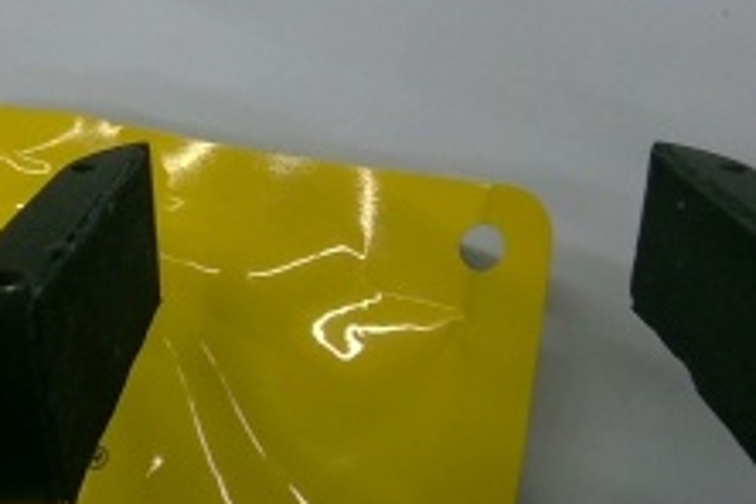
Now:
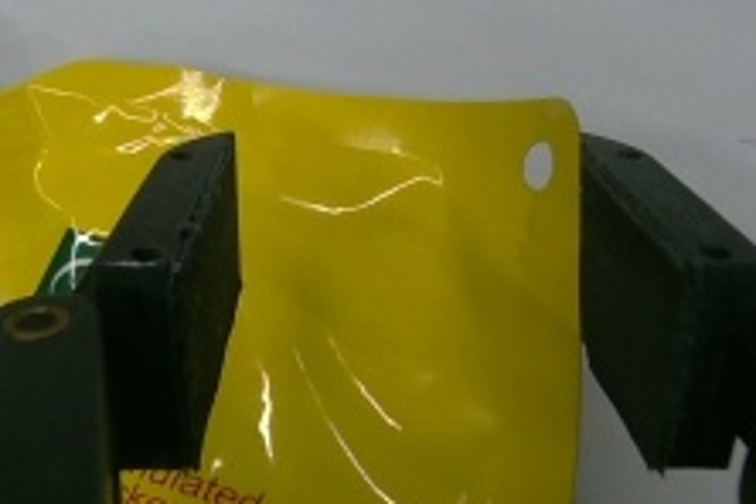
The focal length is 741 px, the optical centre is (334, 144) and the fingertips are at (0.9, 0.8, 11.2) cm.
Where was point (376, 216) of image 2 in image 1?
[287, 283]
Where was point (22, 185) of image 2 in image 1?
out of view
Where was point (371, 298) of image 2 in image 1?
[284, 365]
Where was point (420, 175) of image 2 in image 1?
[341, 245]
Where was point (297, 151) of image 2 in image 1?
[206, 204]
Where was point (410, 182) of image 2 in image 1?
[328, 251]
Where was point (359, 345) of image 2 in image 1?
[268, 425]
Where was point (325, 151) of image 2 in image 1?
[236, 204]
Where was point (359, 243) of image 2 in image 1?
[272, 304]
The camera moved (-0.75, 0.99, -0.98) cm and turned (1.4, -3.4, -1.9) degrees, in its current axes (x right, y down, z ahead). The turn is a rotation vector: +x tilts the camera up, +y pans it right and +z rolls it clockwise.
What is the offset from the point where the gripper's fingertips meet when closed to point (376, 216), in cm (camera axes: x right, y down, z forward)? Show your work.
In image 1: (287, 283)
Lens distortion: small
With the camera's turn undone = (287, 283) rotated by (-1.4, 3.4, 1.9) degrees = (326, 301)
Shift in y = 301 - 216 = 85 px
Pixels from centre = 301 - 144 = 157 px
Depth = (focal length * move down - pixels from centre * move ahead) / shift = (741 * 0.99 - 157 * (-0.98)) / 85 = (733.59 - (-153.86)) / 85 = 887.45 / 85 = 10.4 cm
Right of the camera = (x - centre x) * depth / focal length = (376 - 334) * 10.4 / 741 = 0.6 cm
Down from the camera = (y - centre y) * depth / focal length = (216 - 144) * 10.4 / 741 = 1.0 cm
From the fingertips = (right, down, depth) - fingertips = (0.6, 1.0, 10.4) - (0.9, 0.8, 11.2) = (-0.3, 0.2, -0.8) cm
Is that point where the fingertips would close? yes
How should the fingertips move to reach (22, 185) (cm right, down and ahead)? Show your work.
In image 1: out of view, so can't triangulate
Estimated depth: about 13.5 cm
Right of the camera = (x - centre x) * depth / focal length = (22 - 334) * 13.5 / 741 = -5.7 cm
Down from the camera = (y - centre y) * depth / focal length = (185 - 144) * 13.5 / 741 = 0.7 cm
From the fingertips = (right, down, depth) - fingertips = (-5.7, 0.7, 13.5) - (0.9, 0.8, 11.2) = (-6.6, -0.1, 2.3) cm
Is that point where the fingertips would close? no
